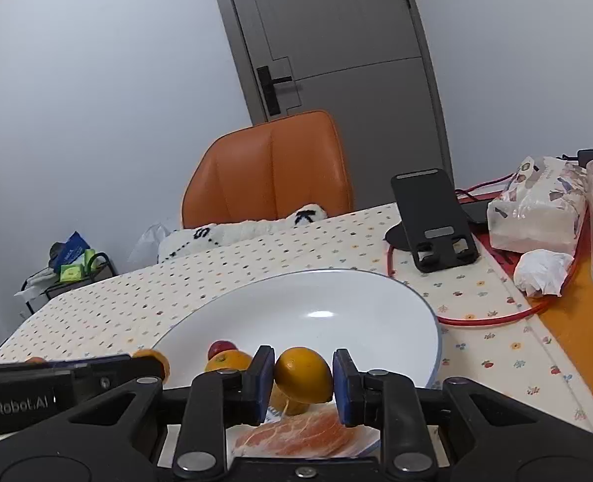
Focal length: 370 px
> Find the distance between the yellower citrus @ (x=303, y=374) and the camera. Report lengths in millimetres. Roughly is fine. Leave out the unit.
119
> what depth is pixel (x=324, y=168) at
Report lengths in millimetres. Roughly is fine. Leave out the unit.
736
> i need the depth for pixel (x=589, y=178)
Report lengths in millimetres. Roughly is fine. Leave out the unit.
224
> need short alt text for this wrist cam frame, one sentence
A black robot gripper holds a small orange fruit over a white plate on a table, with a brown chair and a grey door behind.
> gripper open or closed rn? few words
Closed on an object
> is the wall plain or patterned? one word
Plain
